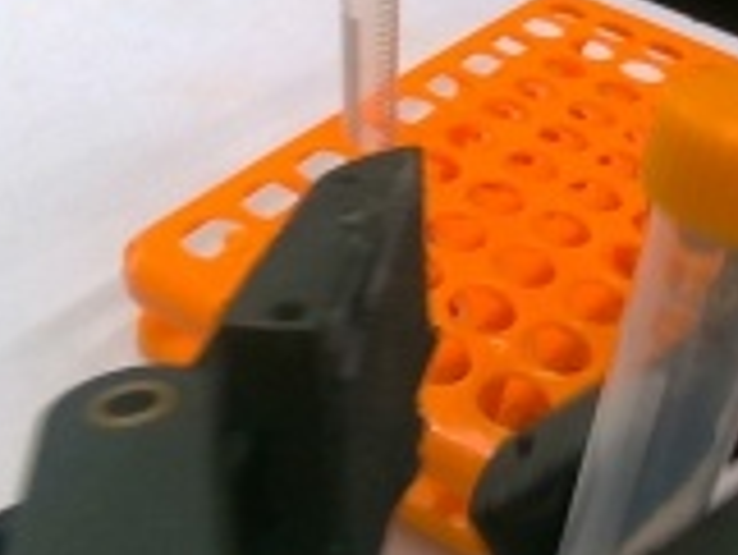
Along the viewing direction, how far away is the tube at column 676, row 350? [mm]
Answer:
100 mm
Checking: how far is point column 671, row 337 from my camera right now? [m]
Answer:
0.10 m
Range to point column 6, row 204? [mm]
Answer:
350 mm
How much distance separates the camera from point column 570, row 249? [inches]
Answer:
11 in
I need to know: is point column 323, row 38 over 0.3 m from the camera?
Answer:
yes
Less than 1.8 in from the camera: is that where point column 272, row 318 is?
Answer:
no
